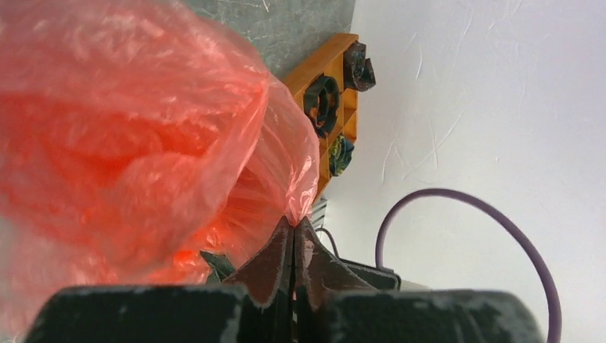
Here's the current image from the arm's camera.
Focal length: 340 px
Question: What is the distance between the camera and point (153, 114) (millimetres)? Roughly is fine.
Answer: 209

Question: Can you tell how far point (35, 222) is from the camera (millimetres)? Roughly is fine.
Answer: 219

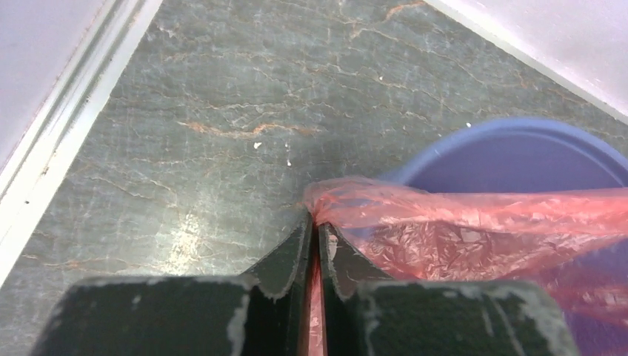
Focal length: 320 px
Question: What is the distance between the camera and point (299, 135) (millimetres)? Roughly is fine.
Answer: 431

Question: Can you tell how far point (291, 101) is from the camera (millimetres)? Roughly is fine.
Answer: 432

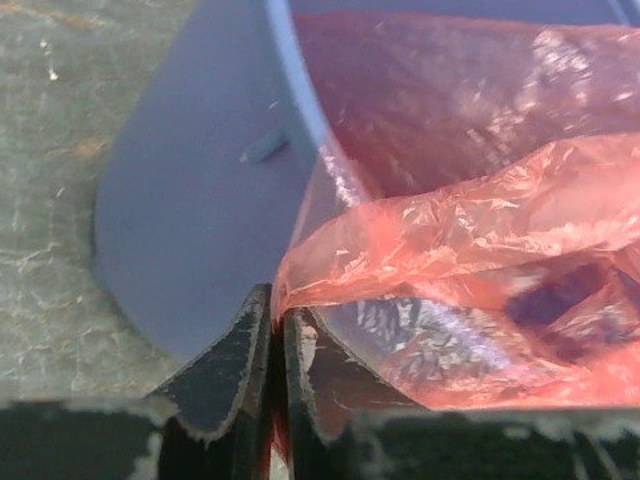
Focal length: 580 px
Question: What is the distance between the camera and point (384, 406) (millimetres)? Roughly is fine.
Answer: 76

Question: Can you tell how far point (80, 159) is from the camera (millimetres)? Roughly is fine.
Answer: 381

